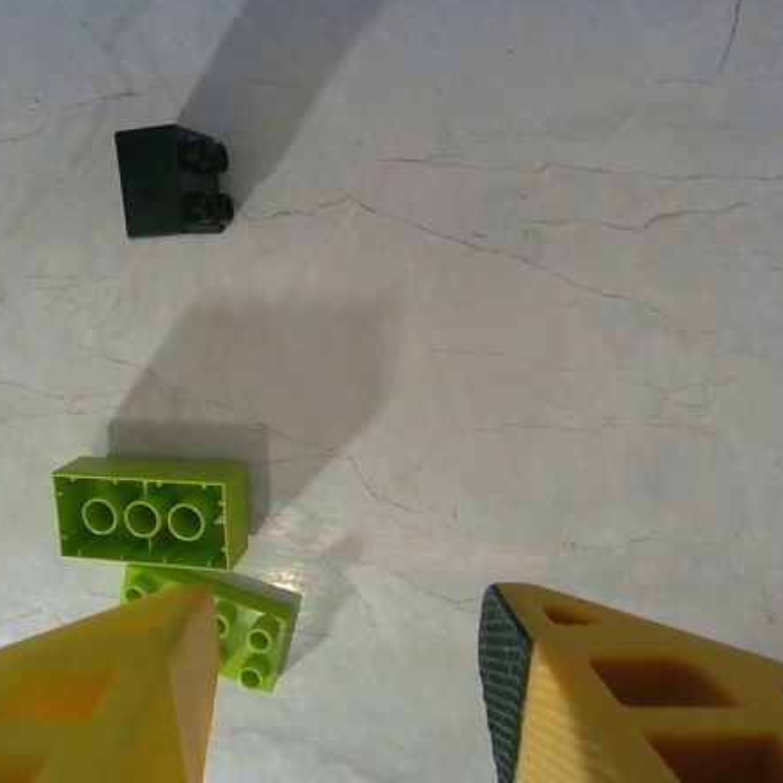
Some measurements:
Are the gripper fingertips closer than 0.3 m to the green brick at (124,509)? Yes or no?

Yes.

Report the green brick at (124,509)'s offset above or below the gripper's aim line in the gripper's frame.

Down 0.078 m.

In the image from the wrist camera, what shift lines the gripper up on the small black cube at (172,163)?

Left 0.050 m, up 0.035 m.

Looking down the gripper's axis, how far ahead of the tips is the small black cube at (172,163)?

0.137 m.

